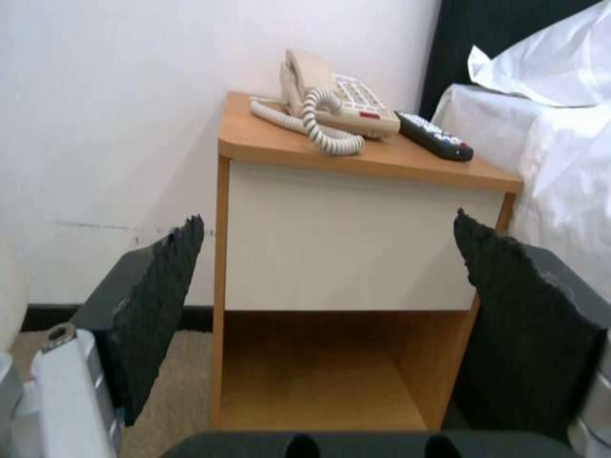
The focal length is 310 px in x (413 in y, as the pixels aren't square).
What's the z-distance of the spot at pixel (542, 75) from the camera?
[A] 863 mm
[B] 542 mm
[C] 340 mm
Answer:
B
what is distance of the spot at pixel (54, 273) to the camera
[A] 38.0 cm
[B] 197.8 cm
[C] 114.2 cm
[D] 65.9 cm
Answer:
D
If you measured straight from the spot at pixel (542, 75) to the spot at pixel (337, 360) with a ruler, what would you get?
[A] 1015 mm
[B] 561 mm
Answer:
B
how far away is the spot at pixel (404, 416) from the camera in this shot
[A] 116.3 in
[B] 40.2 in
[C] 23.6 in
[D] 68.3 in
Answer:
C
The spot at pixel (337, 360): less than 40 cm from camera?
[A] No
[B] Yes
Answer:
A
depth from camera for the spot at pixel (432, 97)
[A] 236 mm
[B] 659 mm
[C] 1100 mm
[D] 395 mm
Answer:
B
